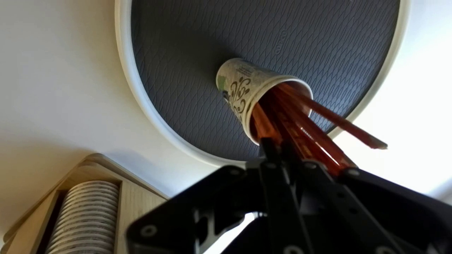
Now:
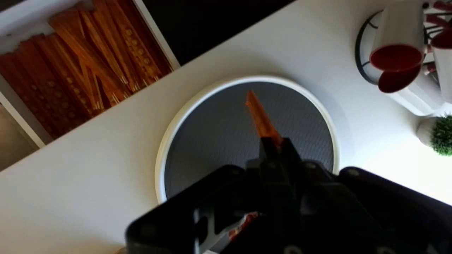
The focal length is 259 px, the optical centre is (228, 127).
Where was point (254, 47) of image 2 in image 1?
out of view
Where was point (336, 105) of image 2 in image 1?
out of view
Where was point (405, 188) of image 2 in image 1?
on the gripper
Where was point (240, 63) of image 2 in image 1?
out of view
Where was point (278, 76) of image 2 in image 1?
out of view
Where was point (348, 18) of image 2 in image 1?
out of view
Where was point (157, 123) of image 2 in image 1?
out of view
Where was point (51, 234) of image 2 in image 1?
out of view
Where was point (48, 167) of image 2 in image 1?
out of view
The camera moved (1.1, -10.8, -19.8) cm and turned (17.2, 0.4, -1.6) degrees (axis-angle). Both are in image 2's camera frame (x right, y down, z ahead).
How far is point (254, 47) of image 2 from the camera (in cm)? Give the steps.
Match in image 1: out of view, so can't triangulate
Depth ~ 57.6 cm
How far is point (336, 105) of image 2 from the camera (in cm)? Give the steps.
Match in image 1: out of view, so can't triangulate
Depth ~ 66.1 cm
